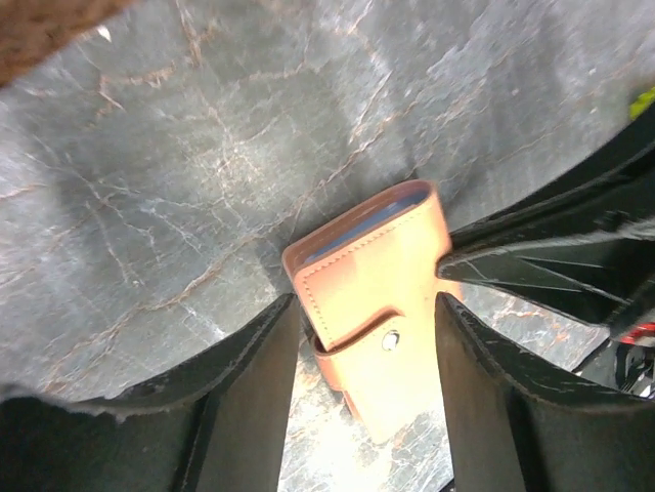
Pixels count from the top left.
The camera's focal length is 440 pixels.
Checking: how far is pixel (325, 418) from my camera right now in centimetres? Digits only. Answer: 21.4
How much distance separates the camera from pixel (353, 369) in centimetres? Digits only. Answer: 18.6
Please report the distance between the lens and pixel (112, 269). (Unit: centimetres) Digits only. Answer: 15.3
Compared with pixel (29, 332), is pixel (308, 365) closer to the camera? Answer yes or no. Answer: no
